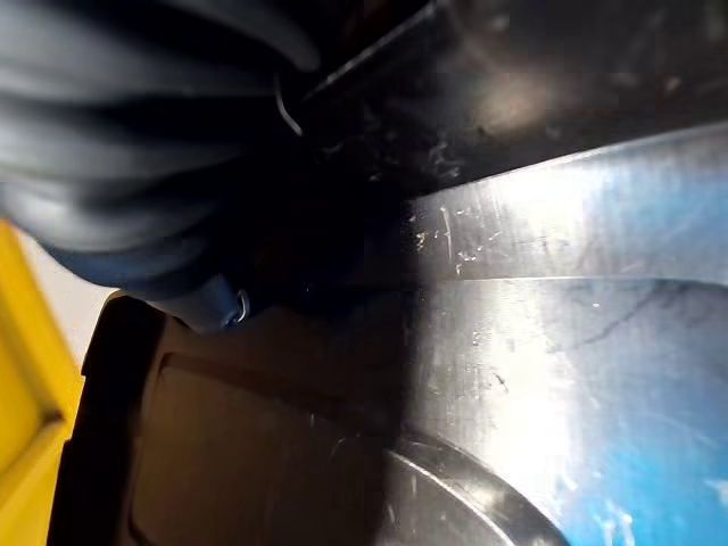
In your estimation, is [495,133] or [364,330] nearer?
[495,133]

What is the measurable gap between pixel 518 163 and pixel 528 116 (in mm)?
11

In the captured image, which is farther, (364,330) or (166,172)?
(364,330)

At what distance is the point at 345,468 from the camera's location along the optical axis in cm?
8.2

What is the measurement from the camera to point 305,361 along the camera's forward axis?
0.097m

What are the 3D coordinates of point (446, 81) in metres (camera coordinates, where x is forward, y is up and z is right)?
(0.062, 0.036, 0.017)

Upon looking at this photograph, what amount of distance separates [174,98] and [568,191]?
0.069 m

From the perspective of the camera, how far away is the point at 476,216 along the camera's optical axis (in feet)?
0.249

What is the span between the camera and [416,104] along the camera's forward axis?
0.216 feet

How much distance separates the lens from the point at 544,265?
0.067 metres

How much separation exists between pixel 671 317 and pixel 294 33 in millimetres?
72

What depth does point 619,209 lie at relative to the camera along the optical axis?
6.1cm

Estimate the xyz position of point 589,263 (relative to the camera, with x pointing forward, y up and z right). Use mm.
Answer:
(63, 5, 43)

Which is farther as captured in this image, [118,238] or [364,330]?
[364,330]

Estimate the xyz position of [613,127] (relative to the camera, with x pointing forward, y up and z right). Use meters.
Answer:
(0.062, 0.028, 0.046)

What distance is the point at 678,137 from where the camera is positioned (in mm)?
57

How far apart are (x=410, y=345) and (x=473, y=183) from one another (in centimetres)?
3.8

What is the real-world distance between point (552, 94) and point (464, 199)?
0.024 m

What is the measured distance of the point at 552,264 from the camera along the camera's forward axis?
67 mm

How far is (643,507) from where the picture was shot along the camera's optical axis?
55mm

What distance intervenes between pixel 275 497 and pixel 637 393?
3.24 inches
